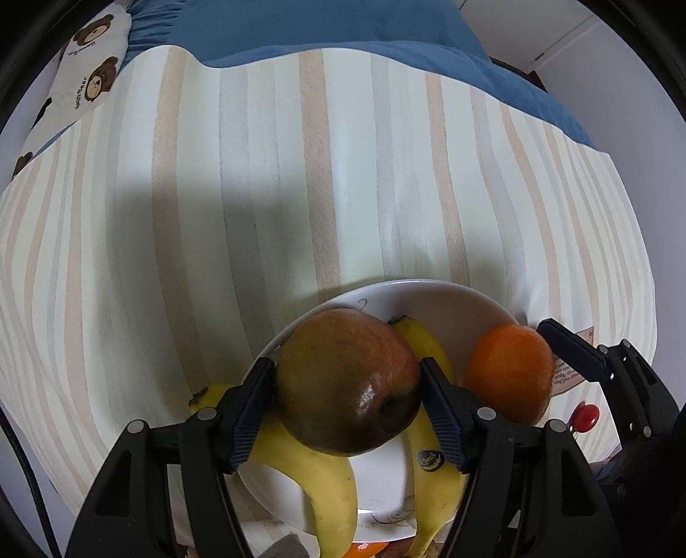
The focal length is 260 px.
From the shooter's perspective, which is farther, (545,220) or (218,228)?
(545,220)

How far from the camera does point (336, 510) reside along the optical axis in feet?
0.420

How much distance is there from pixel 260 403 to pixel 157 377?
66mm

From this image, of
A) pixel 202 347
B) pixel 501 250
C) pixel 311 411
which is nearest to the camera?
pixel 311 411

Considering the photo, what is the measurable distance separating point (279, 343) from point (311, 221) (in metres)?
0.062

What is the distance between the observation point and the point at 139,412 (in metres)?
0.103

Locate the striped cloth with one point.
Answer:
(300, 172)

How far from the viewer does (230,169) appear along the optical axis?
0.370ft

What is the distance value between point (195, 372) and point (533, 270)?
0.212 meters

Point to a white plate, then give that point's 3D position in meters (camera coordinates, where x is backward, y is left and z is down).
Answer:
[446, 296], at (-0.131, -0.054, 0.003)

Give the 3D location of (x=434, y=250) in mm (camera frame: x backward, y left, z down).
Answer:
(-147, -53, -24)

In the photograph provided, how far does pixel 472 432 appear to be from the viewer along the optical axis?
0.066 metres

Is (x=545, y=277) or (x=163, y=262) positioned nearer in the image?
(x=163, y=262)

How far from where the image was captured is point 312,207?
127 mm

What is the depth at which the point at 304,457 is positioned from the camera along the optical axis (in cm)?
11.8

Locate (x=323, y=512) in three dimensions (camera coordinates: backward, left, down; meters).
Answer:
(-0.125, 0.013, 0.142)

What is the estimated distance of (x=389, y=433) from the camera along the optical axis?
0.091 m

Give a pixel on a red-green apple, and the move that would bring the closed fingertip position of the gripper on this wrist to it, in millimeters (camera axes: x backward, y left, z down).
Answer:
(347,382), offset (45, -1, -4)

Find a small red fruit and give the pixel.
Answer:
(585, 416)

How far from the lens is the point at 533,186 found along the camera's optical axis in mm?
149

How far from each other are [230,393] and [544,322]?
0.173 meters
